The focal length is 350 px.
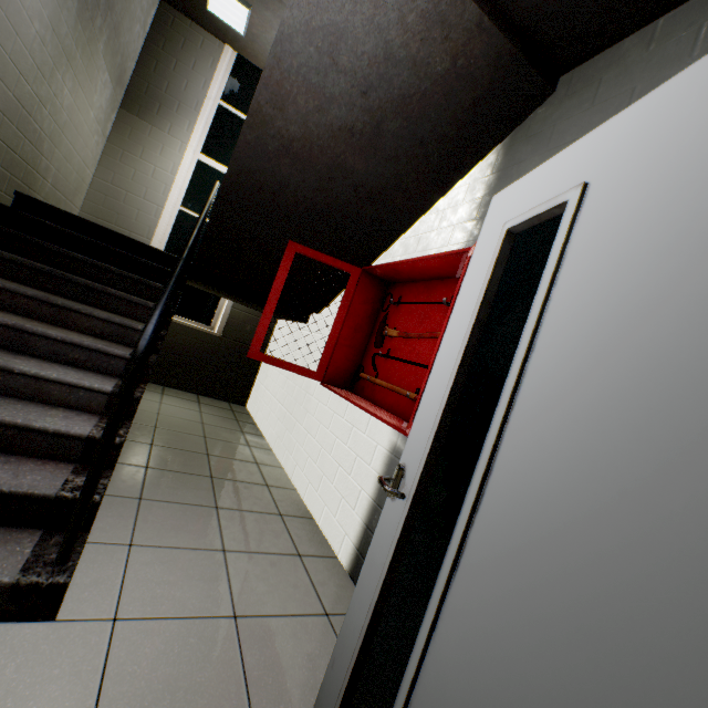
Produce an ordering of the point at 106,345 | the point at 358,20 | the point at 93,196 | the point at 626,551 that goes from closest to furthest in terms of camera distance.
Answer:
1. the point at 626,551
2. the point at 358,20
3. the point at 106,345
4. the point at 93,196

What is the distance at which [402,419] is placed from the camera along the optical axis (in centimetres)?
232

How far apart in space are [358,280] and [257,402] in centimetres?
333

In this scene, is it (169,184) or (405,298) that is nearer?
(405,298)

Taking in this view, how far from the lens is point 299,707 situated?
137cm

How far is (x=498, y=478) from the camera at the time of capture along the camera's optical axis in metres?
0.80

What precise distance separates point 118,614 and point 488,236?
2.11m

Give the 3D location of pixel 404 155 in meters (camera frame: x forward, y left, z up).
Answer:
(2.53, -0.36, 1.42)

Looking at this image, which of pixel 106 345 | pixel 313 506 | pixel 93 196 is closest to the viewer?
pixel 106 345

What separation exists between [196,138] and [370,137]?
4039 millimetres

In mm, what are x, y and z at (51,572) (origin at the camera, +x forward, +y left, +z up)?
(1358, 1161, -838)

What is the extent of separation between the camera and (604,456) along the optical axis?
583 millimetres

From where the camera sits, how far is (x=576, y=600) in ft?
1.79

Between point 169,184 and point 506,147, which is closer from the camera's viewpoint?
point 506,147

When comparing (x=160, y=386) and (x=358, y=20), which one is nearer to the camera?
(x=358, y=20)

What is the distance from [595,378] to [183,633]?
6.05 feet

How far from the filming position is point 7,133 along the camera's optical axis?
272cm

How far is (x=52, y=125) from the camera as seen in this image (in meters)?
3.31

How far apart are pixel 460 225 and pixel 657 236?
2007mm

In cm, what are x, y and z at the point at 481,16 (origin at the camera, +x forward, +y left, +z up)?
(184, -67, 176)

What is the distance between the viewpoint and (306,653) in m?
1.62

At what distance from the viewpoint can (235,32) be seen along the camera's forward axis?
4.94 meters

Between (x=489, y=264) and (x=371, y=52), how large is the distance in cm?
171
